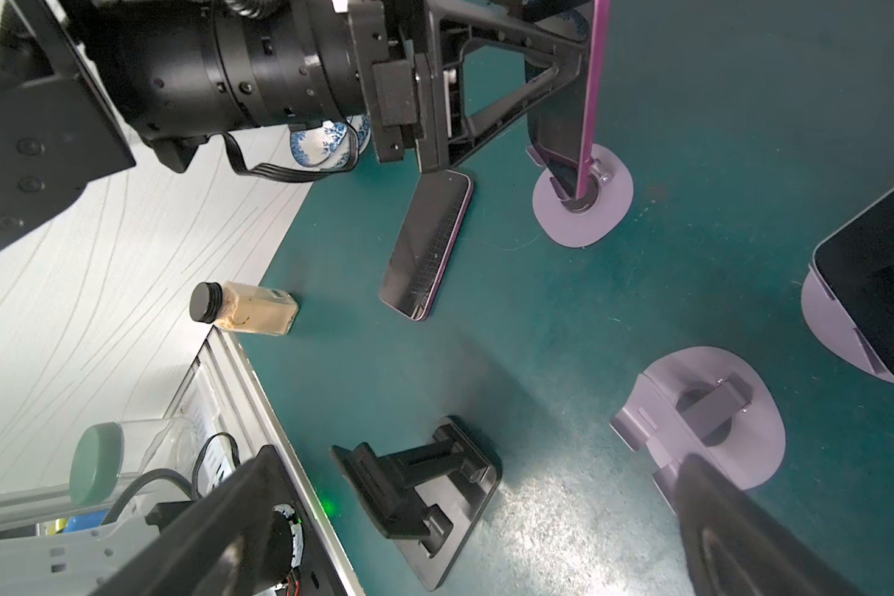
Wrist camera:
From the tips of the fingers, how far forward along the approach axis is the silver phone at (439, 204) in mm?
345 millimeters
Which side would I find the silver phone at (439, 204) on relative to my fingers, left or right?
left
how far left-right is the lavender phone stand at (699, 407) relative to the hand
Answer in mm.
136 millimeters right
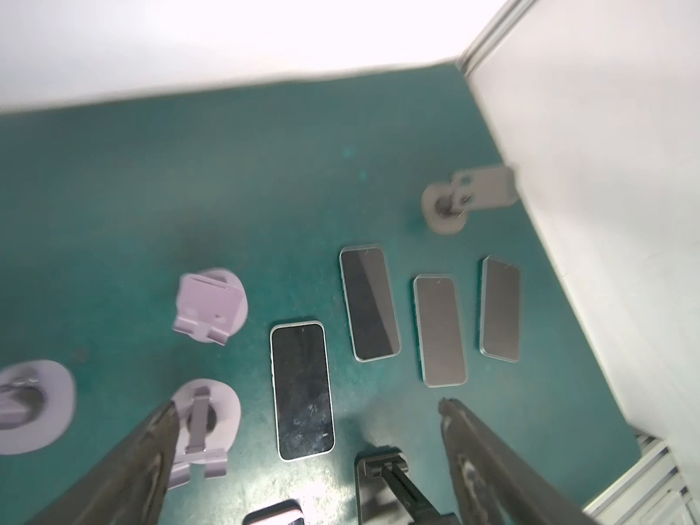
From the tips of the fingers, how far forward along the approach axis is the phone at (297, 340) in mm?
237 millimeters
Which side would I find the phone at (297, 340) on relative to my fingers, left or right?
left
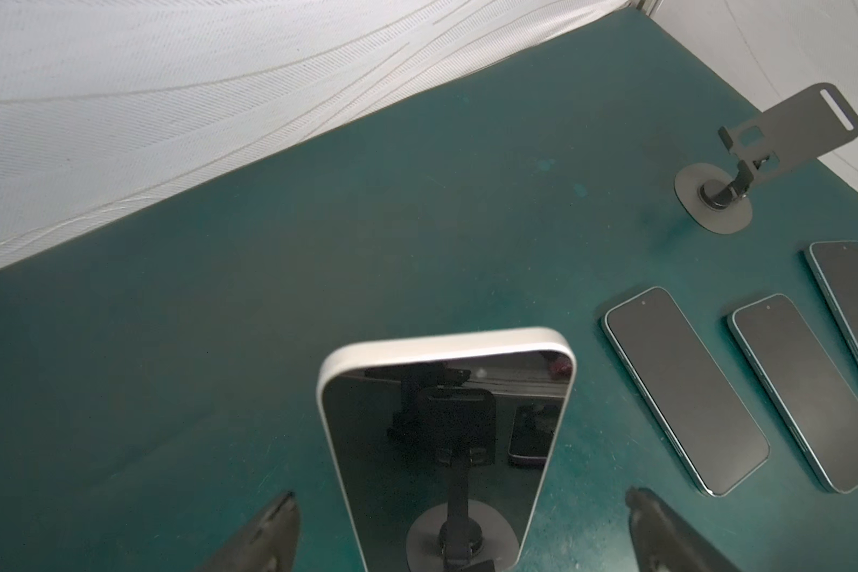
From the tips of the fingers, how far forward along the approach axis is the phone at (708, 423) in mm?
147 millimeters
Which side would I find the phone at (708, 423) on relative to my fingers, left or right?
right
